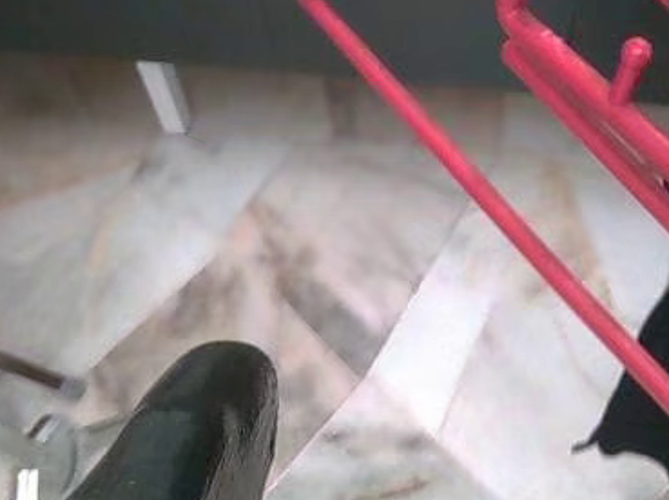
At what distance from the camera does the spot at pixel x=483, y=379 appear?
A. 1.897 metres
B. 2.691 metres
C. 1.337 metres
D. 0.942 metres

D. 0.942 metres

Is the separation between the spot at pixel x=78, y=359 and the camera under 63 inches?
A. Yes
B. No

A. Yes

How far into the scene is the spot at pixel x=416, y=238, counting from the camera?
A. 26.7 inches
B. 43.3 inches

B. 43.3 inches

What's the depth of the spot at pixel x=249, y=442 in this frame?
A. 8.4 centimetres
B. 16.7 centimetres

A. 8.4 centimetres

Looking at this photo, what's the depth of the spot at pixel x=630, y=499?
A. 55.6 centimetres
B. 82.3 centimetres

B. 82.3 centimetres

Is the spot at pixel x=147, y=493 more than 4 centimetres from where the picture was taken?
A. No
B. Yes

B. Yes

